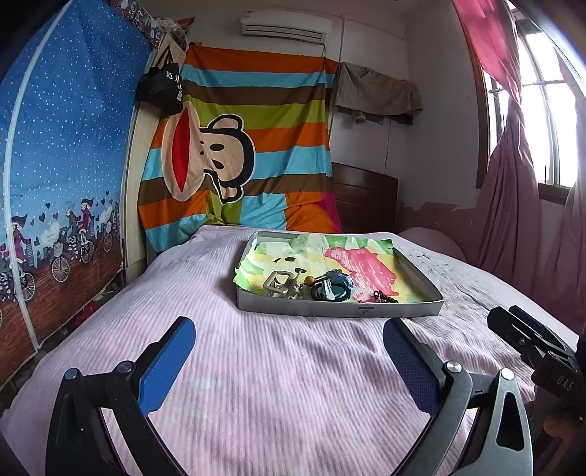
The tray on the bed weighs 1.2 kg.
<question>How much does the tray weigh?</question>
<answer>The tray weighs 1.2 kg.</answer>
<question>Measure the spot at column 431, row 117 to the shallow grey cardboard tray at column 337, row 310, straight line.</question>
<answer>1822 millimetres</answer>
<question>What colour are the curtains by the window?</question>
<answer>The curtains by the window are pink.</answer>
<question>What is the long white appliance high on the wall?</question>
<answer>Conditioner</answer>
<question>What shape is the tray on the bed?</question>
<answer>The tray is rectangular.</answer>
